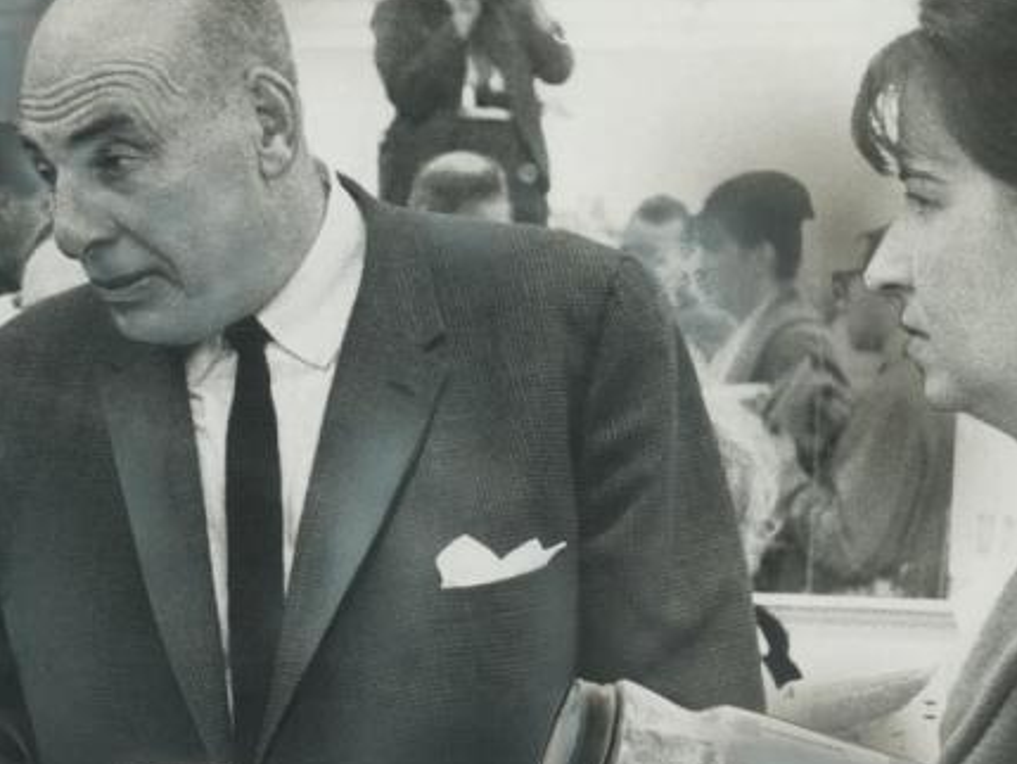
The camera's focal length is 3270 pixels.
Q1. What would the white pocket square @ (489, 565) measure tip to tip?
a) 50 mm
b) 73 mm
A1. b

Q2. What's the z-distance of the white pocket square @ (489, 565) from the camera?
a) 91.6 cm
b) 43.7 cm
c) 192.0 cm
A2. c

